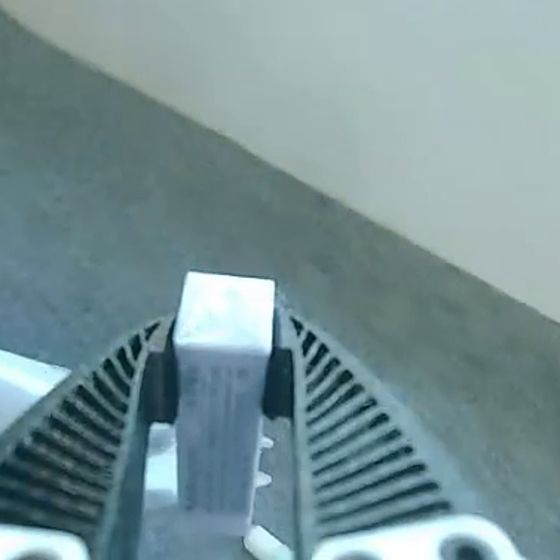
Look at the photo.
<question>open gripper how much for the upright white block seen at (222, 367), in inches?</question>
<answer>0.6 in wide.</answer>
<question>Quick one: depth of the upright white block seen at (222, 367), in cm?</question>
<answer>Approximately 12.3 cm.</answer>
